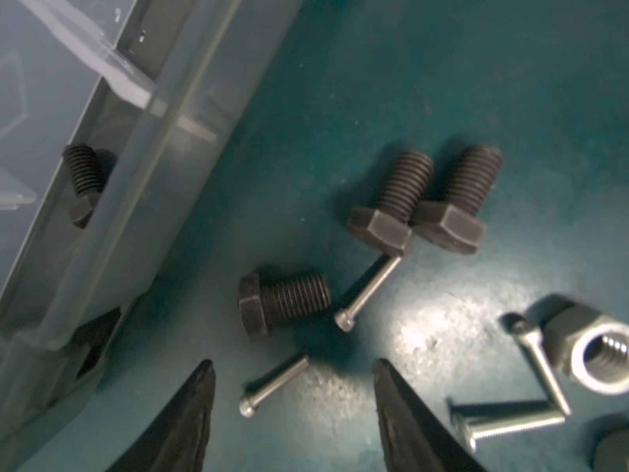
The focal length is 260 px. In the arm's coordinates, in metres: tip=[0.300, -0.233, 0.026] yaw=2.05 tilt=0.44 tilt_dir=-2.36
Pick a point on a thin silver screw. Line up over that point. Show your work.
Thin silver screw: pixel (273, 386)
Spot straight below the gripper: (297, 355)
Gap right in the picture ≈ -0.010 m
Gap up in the picture ≈ -0.013 m
Picture right, in the arm's axes = (cos(yaw), sin(yaw)) = (cos(2.05), sin(2.05)) = (-0.461, 0.887)
Picture up, in the arm's axes = (-sin(yaw), cos(yaw)) = (-0.887, -0.461)
Move = gap right * picture right + gap up * picture up = -0.010 * (-0.461, 0.887) + (-0.013) * (-0.887, -0.461) = (0.016, -0.003) m
Goal = tip + move = (0.300, -0.233) + (0.016, -0.003) = (0.316, -0.236) m
Length of the move = sqrt(0.016^2 + (-0.003)^2) = 0.016 m
Lined up to begin with (within 0.02 m)? 0.016 < 0.02, so yes
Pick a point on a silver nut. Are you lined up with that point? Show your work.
Silver nut: pixel (606, 359)
Spot straight below the gripper: (297, 355)
Gap right in the picture ≈ 0.111 m
Gap up in the picture ≈ 0.006 m
Picture right, in the arm's axes = (cos(yaw), sin(yaw)) = (cos(2.05), sin(2.05)) = (-0.461, 0.887)
Picture up, in the arm's axes = (-sin(yaw), cos(yaw)) = (-0.887, -0.461)
Move = gap right * picture right + gap up * picture up = 0.111 * (-0.461, 0.887) + 0.006 * (-0.887, -0.461) = (-0.056, 0.096) m
Goal = tip + move = (0.300, -0.233) + (-0.056, 0.096) = (0.244, -0.137) m
Length of the move = sqrt((-0.056)^2 + 0.096^2) = 0.111 m
Lined up (within 0.02 m)? 0.111 >= 0.02, so no
